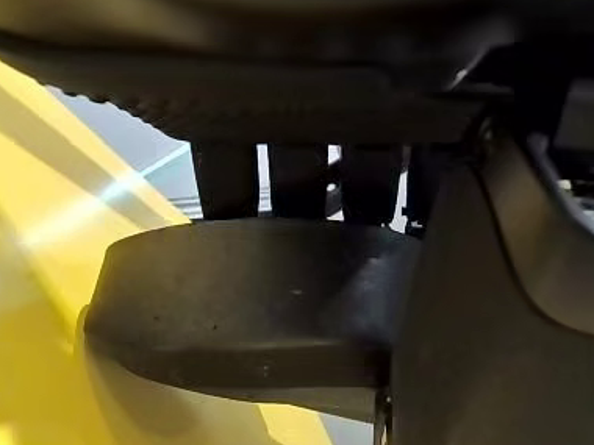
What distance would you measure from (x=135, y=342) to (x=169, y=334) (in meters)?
0.01

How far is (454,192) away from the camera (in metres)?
0.07

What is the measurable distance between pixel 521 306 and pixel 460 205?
16mm

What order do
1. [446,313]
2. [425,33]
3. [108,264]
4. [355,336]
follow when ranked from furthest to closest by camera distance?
1. [108,264]
2. [355,336]
3. [446,313]
4. [425,33]

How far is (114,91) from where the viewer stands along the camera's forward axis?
0.204ft

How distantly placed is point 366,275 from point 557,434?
0.155 ft

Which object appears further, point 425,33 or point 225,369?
point 225,369

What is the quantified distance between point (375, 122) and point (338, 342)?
4.8 cm

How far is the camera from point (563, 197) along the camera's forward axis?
5.3 cm

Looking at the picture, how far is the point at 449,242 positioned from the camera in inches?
2.66

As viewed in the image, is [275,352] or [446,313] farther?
[275,352]

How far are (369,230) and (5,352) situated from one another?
8.4 centimetres

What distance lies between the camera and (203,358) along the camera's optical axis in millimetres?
104

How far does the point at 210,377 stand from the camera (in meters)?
0.11

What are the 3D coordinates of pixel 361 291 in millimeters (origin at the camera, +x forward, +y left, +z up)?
(101, -14, -15)

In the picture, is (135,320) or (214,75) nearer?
(214,75)

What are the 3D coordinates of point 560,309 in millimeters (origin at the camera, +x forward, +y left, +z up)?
(56, -33, -11)

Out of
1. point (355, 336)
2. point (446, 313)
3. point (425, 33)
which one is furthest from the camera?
point (355, 336)

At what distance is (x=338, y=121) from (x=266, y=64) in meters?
0.02

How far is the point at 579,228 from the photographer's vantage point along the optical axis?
5.2cm

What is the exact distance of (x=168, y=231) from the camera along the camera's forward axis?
4.82 inches

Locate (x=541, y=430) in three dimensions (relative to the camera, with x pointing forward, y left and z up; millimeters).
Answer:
(65, -35, -30)

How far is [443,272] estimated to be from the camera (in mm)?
69
